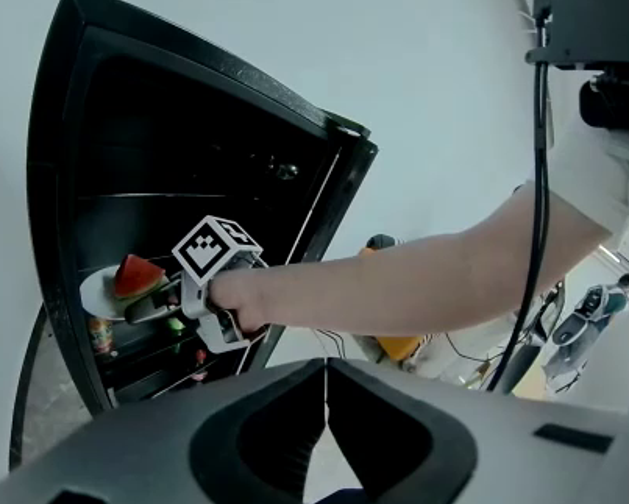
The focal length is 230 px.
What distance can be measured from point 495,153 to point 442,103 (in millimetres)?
994

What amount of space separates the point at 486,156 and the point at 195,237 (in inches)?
87.98

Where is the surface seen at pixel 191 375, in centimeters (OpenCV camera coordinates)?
(-35.1, 34.9, 58.9)

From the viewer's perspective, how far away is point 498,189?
2062mm

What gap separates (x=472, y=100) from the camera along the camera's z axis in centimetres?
119.9

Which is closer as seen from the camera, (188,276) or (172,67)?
(172,67)

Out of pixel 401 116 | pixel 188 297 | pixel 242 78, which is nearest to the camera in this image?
pixel 242 78

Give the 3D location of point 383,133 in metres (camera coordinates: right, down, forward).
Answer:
(0.352, -0.619, 1.110)

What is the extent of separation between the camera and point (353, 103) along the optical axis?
3.119 feet

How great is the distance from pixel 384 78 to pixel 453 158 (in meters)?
0.865

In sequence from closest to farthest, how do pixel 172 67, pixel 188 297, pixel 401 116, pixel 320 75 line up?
1. pixel 172 67
2. pixel 188 297
3. pixel 320 75
4. pixel 401 116

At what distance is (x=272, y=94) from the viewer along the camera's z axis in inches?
8.39

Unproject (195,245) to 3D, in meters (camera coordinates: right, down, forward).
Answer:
(-0.141, -0.007, 0.265)

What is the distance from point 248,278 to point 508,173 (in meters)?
2.853

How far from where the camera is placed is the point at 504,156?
1.749 metres

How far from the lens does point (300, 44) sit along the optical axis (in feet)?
2.341

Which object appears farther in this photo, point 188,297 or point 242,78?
point 188,297

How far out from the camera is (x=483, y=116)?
4.339 ft

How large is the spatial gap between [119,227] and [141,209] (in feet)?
0.195

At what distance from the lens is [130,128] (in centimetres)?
33.3

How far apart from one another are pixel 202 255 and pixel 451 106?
1603mm

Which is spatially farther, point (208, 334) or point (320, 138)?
point (320, 138)

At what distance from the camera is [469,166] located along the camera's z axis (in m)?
1.587
